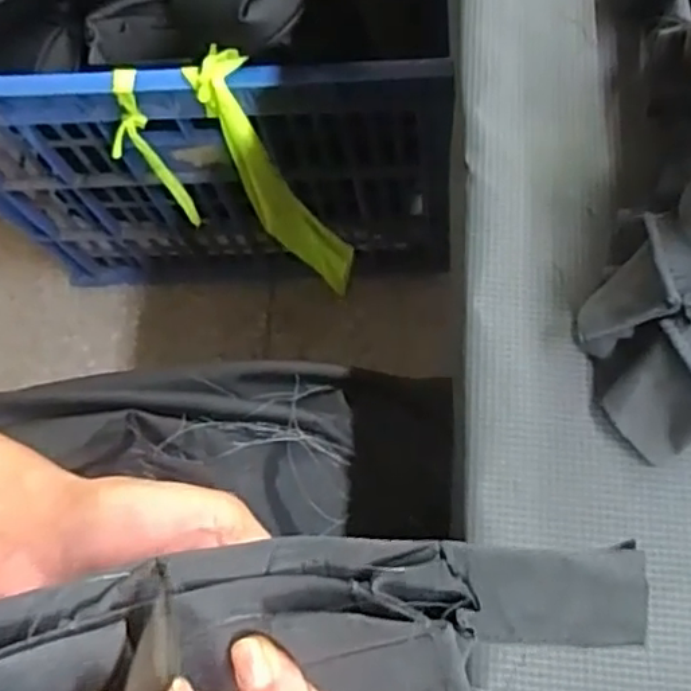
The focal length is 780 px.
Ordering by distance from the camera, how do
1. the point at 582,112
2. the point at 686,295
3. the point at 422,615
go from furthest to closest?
1. the point at 582,112
2. the point at 686,295
3. the point at 422,615

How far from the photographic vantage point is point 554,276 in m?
0.357

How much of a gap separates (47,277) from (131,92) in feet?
2.090

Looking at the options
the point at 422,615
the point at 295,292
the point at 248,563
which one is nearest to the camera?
the point at 422,615

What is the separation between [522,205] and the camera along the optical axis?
371 mm

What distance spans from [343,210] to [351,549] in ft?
3.156

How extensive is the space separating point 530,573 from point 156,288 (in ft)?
3.873

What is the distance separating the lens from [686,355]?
293mm

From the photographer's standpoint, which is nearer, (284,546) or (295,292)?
(284,546)

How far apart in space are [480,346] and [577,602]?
0.163 m

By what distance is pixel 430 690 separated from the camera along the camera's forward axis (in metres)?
0.225

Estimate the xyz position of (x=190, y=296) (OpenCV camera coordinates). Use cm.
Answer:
(-25.1, -8.2, 131.0)

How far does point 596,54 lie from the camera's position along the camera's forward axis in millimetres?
400

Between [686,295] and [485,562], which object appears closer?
[485,562]

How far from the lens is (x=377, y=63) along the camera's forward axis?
762mm

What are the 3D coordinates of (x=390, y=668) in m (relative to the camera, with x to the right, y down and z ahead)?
(0.013, 0.091, 0.226)

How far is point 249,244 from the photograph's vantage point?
1203mm

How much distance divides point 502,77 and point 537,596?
27.9 cm

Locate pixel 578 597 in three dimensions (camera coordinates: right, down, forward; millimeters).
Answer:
(62, 67, 206)

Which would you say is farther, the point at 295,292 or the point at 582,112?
the point at 295,292

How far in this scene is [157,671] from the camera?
0.711 feet

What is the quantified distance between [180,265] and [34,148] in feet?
1.239

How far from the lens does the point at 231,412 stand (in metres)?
0.435
